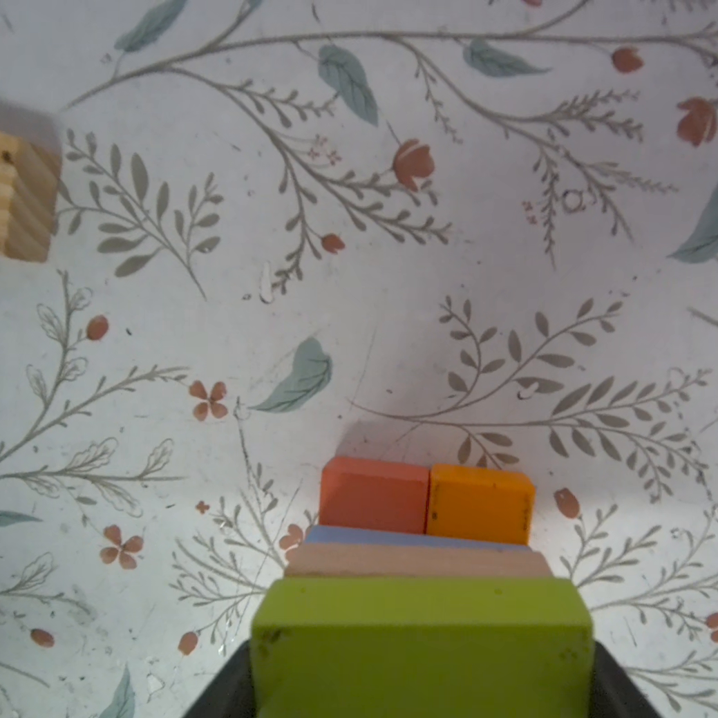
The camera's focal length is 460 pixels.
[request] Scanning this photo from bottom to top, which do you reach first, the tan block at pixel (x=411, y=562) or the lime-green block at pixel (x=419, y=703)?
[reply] the lime-green block
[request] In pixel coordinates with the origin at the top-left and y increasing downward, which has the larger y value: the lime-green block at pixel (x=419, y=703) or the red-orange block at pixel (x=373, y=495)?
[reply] the lime-green block
